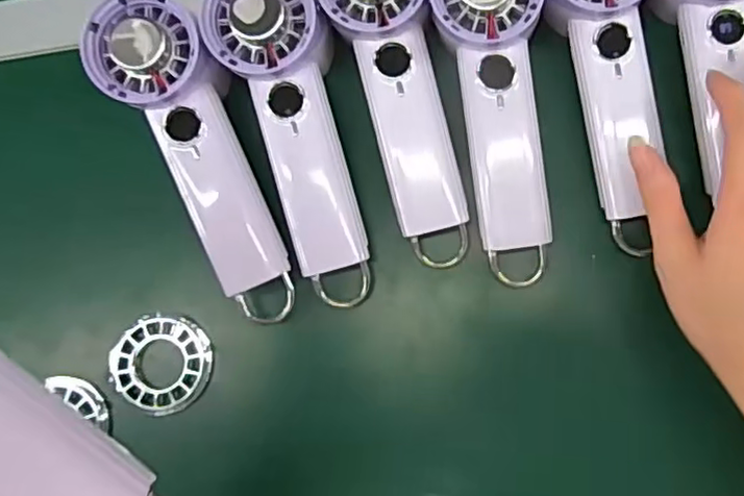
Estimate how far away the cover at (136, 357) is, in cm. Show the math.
Edges: (107, 365), (214, 365)
True span ≈ 6.4 cm
Apparent span = 214 − 107 = 107 px
Focal length ≈ 660 px
Depth = focal length × true span ÷ apparent span = 660 × 6.4 ÷ 107 = 39.5 cm
